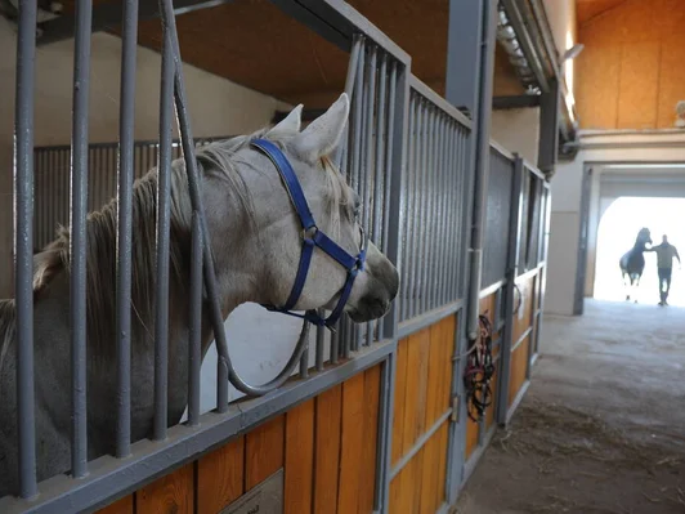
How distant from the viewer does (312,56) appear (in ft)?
16.4

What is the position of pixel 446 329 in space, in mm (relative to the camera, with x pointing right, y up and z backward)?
(521, -362, -2375)

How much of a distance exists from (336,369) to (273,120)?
5.61 meters

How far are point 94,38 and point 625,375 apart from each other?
609cm

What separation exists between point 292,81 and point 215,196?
5.40 meters

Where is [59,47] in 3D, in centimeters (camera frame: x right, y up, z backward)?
(-221, 164, -369)

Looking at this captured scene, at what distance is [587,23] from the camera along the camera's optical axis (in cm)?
932

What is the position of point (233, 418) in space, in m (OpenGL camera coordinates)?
(-0.21, -0.32, -0.93)

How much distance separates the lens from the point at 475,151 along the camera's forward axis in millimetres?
2518

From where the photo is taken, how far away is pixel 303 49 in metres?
4.76

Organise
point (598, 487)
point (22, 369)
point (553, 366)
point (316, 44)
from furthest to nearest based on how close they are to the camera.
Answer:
point (553, 366), point (316, 44), point (598, 487), point (22, 369)

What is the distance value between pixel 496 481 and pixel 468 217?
1.71 meters

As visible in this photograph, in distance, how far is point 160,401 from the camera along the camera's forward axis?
2.57 feet

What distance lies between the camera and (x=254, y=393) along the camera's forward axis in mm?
1008

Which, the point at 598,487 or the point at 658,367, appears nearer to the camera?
the point at 598,487

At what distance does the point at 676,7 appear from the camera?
8.64 metres

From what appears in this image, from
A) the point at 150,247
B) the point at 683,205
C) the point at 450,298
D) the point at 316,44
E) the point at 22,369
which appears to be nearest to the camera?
the point at 22,369

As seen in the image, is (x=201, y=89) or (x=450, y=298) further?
(x=201, y=89)

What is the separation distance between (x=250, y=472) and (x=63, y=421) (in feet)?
1.34

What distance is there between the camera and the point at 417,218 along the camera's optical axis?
6.41ft

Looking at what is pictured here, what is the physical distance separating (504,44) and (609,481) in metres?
3.53

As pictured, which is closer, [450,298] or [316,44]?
[450,298]

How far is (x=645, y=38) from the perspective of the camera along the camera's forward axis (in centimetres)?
886
